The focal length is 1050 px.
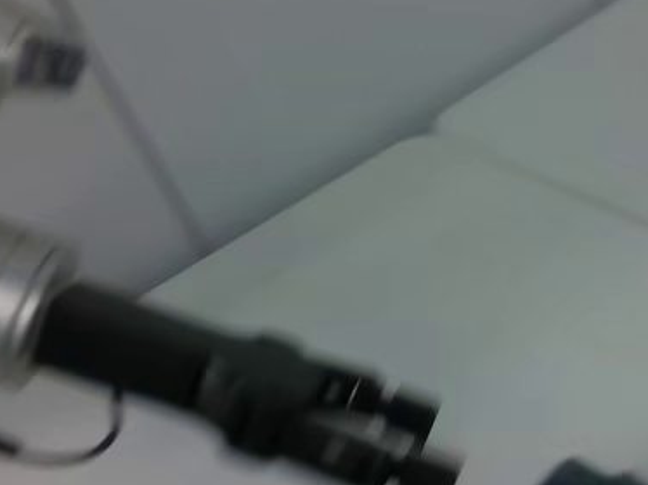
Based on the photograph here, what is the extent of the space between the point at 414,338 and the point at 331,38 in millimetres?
276

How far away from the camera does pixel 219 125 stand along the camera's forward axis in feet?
2.510

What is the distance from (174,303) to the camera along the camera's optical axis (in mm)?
736

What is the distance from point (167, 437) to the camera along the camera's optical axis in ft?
1.997

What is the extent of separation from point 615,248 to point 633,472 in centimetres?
17.2

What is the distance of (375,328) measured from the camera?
0.619 metres

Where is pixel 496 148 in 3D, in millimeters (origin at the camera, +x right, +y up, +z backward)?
(123, 68, -743)

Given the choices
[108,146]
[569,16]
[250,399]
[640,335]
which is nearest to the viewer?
[250,399]

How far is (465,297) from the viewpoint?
0.609 meters

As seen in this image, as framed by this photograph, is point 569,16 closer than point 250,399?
No

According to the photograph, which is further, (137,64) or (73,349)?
(137,64)

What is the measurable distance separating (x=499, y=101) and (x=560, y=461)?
0.390 m

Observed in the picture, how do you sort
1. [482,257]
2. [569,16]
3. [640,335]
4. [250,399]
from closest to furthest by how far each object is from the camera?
[250,399] → [640,335] → [482,257] → [569,16]

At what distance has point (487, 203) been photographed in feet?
2.249

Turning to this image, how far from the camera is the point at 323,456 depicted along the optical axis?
38.4 centimetres

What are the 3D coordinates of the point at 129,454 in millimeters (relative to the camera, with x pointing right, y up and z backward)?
(-111, -121, -609)

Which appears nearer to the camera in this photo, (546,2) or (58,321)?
(58,321)

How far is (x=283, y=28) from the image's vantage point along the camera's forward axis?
75.6 centimetres

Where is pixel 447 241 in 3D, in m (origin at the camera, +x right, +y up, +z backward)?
(0.079, 0.001, -0.666)

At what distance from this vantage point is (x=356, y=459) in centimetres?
38.3

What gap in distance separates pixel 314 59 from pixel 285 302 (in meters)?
0.198

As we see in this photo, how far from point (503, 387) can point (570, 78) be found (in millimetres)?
335

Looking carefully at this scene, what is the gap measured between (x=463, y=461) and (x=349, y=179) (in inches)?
13.09
